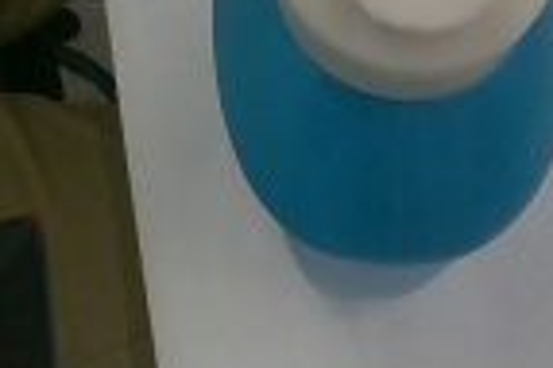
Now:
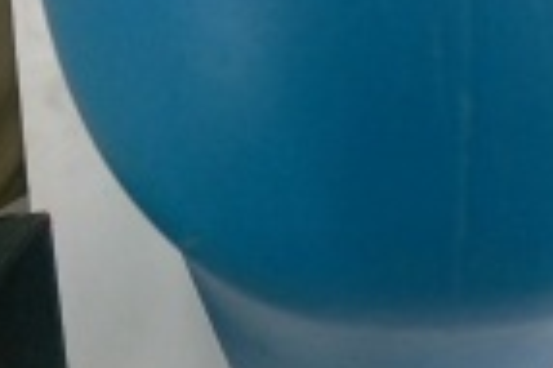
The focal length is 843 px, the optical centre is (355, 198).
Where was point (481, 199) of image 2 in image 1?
[405, 227]
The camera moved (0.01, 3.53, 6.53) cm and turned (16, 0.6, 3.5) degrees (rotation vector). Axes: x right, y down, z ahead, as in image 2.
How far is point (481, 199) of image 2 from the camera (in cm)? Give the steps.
Match in image 1: (405, 227)
Lens distortion: small
With the camera's turn undone = (405, 227) rotated by (-16, -0.6, -3.5) degrees = (408, 468)
Parallax in y = 468 - 199 = 269 px
Pixels from centre = 468 - 198 = 270 px
Depth = (focal length * move down - pixels from centre * move ahead) / parallax = (843 * 3.53 - 270 * 6.53) / 269 = (2975.79 - 1763.1) / 269 = 1212.69 / 269 = 4.5 cm
